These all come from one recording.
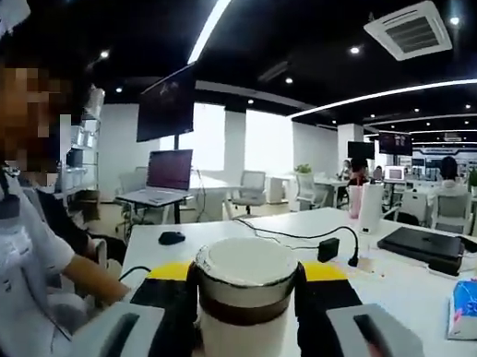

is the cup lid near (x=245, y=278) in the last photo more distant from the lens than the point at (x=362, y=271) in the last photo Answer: nope
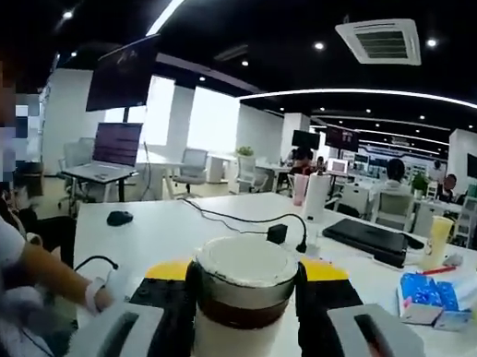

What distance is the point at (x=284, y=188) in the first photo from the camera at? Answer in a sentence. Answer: The point at (x=284, y=188) in the first photo appears at a camera distance of 4.84 meters.
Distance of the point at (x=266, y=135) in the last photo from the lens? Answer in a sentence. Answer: The distance from the camera to the point at (x=266, y=135) in the last photo is 6.42 meters.
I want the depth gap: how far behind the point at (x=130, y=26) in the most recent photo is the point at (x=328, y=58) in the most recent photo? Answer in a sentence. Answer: The depth offset of the point at (x=328, y=58) in the most recent photo relative to the point at (x=130, y=26) in the most recent photo is 0.59 meters.
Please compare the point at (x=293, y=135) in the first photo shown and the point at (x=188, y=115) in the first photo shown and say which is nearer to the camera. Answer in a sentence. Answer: Between the point at (x=293, y=135) in the first photo shown and the point at (x=188, y=115) in the first photo shown, the one closer to the camera is the point at (x=188, y=115) in the first photo shown.
